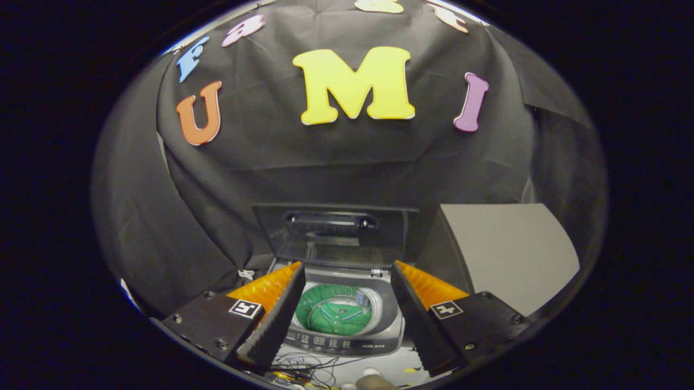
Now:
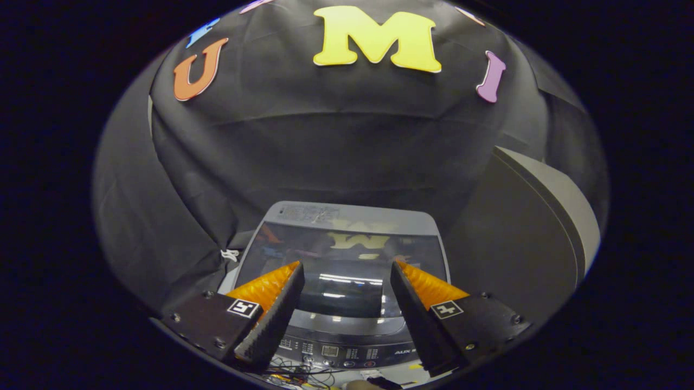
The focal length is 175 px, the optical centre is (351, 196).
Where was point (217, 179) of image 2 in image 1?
[234, 213]
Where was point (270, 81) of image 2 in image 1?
[269, 137]
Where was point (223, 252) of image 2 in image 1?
[240, 272]
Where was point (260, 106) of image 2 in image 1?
[265, 159]
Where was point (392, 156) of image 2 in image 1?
[378, 195]
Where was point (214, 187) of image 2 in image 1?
[232, 219]
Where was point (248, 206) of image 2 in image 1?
[262, 234]
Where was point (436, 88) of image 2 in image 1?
[411, 132]
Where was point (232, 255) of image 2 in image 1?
[248, 275]
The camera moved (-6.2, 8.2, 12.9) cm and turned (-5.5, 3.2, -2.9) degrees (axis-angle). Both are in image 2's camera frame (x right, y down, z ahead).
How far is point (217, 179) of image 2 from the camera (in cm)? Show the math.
Same point in image 1: (234, 213)
Lens distortion: too large to triangulate
Depth ≈ 58.3 cm
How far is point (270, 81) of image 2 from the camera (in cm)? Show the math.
Same point in image 1: (269, 137)
Lens distortion: too large to triangulate
Depth ≈ 34.1 cm
